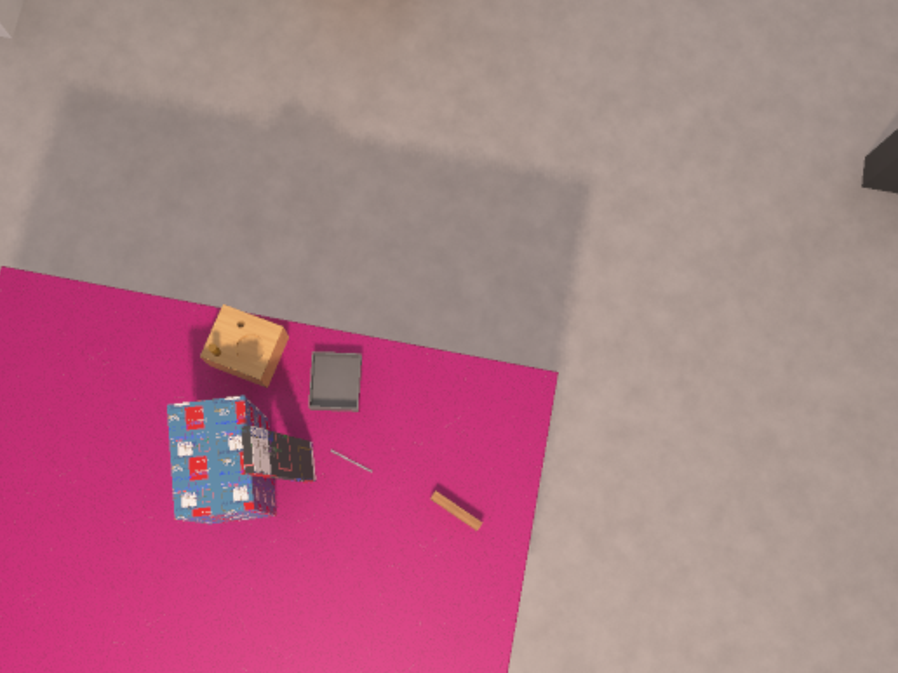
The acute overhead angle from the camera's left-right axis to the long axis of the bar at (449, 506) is 34°.
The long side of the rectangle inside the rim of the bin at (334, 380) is 2.8 in.
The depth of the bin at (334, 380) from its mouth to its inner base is 0.8 in.
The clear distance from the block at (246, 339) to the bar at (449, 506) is 10.2 in.
